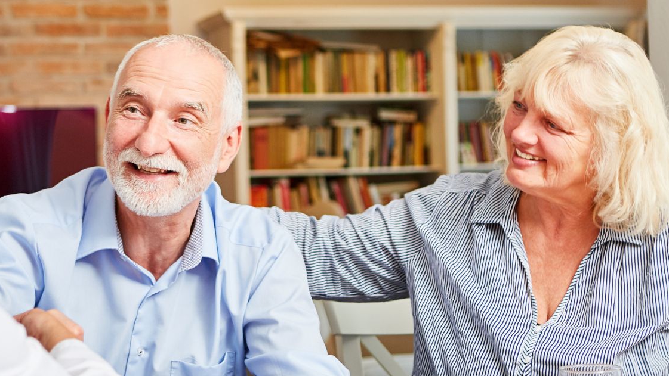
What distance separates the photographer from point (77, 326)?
3.85 feet

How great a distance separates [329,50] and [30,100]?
1.51 m

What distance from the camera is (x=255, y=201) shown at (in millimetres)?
4991

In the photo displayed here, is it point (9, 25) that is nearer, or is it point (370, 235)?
point (370, 235)

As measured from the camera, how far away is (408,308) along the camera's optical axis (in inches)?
96.5

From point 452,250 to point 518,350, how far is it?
0.79ft

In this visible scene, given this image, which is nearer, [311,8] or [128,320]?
[128,320]

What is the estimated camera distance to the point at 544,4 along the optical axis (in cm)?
563

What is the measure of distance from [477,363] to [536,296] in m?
0.17

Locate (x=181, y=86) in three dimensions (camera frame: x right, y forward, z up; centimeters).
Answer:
(-27, 175, 18)

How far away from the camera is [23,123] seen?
4.83 m

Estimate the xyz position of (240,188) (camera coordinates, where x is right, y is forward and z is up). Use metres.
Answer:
(-0.46, 4.87, 0.00)

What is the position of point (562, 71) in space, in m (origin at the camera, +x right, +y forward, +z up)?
(0.43, 1.90, 0.22)

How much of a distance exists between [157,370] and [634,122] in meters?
1.00

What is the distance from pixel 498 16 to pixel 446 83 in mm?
439

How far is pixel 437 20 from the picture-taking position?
5.07m

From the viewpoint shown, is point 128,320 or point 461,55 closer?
point 128,320

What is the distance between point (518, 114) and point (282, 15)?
306 cm

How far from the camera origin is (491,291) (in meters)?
1.87

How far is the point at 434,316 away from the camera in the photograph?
1921 millimetres

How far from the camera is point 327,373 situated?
162 centimetres
